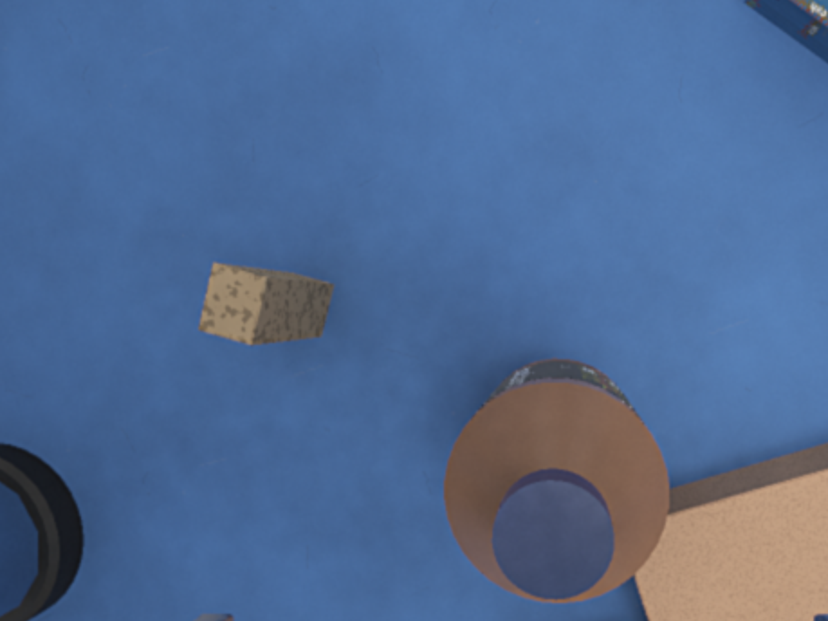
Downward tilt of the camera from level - 78 degrees
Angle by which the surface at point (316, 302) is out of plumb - 0 degrees
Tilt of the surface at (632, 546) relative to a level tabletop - 54 degrees
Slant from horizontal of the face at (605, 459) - 53 degrees
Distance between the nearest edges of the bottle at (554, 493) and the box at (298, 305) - 0.081 m
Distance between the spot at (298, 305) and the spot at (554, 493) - 0.156 m
